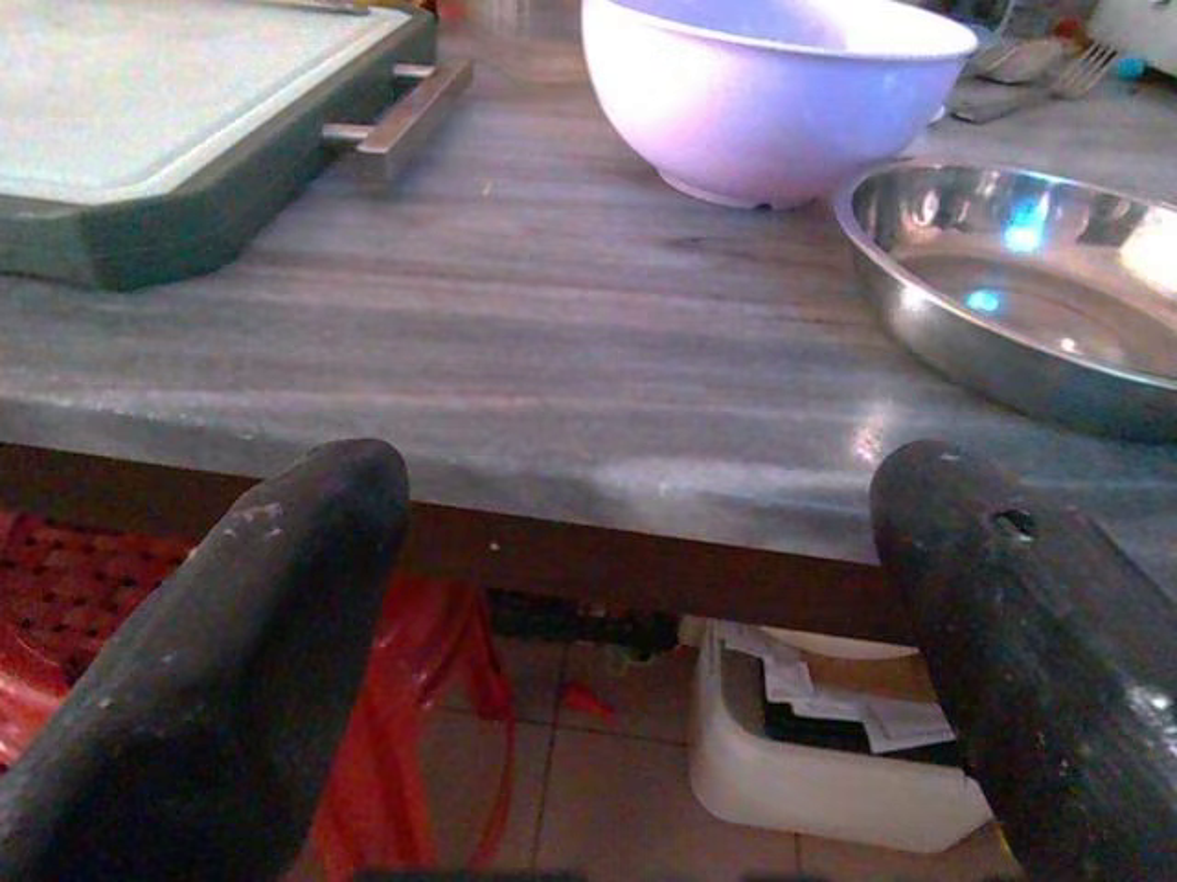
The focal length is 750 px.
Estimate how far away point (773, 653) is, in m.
0.682
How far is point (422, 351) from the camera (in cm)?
19.2
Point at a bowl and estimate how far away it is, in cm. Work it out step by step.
Location: (758, 101)
Edge pixels: (600, 103), (942, 103)
Apparent size = 942 - 600 = 342 px
Real size ≈ 11.3 cm
Depth = focal length * real size / apparent size = 750 * 11.3 / 342 = 24.8 cm
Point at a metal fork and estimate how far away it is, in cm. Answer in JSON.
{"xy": [1080, 72], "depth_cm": 50.2}
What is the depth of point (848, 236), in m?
0.201
